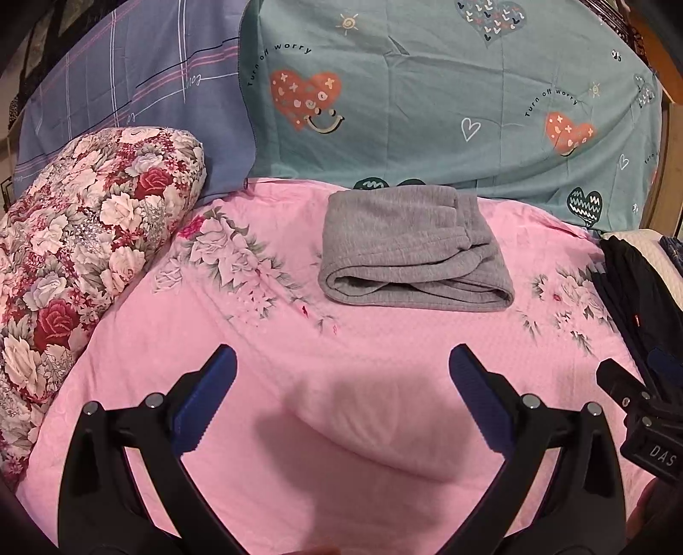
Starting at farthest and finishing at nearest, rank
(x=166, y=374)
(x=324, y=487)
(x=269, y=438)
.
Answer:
(x=166, y=374) > (x=269, y=438) > (x=324, y=487)

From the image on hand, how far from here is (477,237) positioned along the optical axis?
0.939ft

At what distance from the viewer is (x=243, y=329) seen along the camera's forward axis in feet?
0.904

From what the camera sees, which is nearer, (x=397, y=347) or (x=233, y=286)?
(x=397, y=347)

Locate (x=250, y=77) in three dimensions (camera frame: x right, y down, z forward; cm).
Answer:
(-19.7, -41.6, 42.7)

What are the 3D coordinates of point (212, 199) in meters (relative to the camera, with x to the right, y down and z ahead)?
(-0.261, -0.145, 0.471)

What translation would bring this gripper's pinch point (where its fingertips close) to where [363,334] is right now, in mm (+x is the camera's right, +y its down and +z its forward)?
(23, 33, 148)

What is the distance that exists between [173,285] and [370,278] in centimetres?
27.1

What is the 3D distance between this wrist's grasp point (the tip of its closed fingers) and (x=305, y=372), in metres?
0.130

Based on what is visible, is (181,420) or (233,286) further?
(233,286)

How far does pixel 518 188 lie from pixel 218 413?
2.164ft

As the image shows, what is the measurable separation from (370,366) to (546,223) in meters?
0.518

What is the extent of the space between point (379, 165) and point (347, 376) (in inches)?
16.98

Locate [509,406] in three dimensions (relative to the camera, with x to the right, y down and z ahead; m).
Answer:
(0.053, 0.043, 0.062)

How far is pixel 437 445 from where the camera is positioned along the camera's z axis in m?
0.169

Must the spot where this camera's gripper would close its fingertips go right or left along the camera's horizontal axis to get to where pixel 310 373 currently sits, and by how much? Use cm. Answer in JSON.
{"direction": "left", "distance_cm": 3.0}

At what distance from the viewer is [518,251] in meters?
0.394

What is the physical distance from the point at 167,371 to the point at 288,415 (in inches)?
5.61

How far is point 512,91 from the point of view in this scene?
354 mm

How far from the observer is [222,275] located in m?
0.339

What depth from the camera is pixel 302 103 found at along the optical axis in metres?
0.445

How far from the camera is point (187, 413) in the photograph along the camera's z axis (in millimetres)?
64

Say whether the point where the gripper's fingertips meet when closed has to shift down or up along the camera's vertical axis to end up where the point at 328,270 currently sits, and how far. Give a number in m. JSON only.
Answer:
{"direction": "up", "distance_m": 0.036}

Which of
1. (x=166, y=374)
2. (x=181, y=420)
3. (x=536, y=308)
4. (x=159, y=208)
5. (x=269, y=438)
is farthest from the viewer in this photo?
(x=159, y=208)

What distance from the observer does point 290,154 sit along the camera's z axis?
54.7 centimetres

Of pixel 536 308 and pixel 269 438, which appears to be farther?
pixel 536 308

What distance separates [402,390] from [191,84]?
66.3 centimetres
